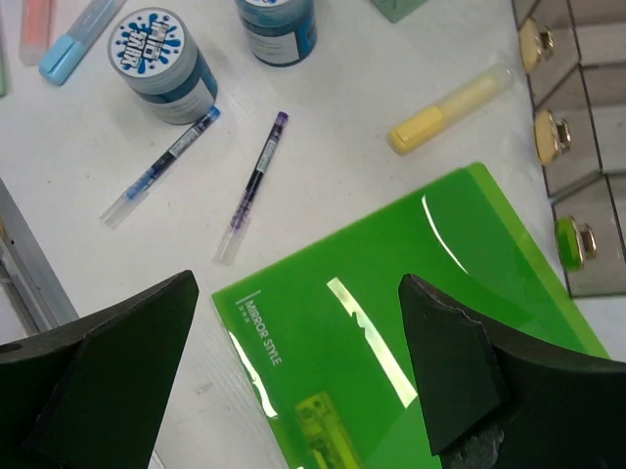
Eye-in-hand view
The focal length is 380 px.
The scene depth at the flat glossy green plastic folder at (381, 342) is 29.4cm.
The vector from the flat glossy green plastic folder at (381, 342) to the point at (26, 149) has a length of 36.9cm.
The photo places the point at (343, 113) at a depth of 33.9cm.
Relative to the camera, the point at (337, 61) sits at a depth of 35.0cm.
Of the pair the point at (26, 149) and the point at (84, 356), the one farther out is the point at (26, 149).
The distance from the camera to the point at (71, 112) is 36.2cm.
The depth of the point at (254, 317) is 30.3cm.
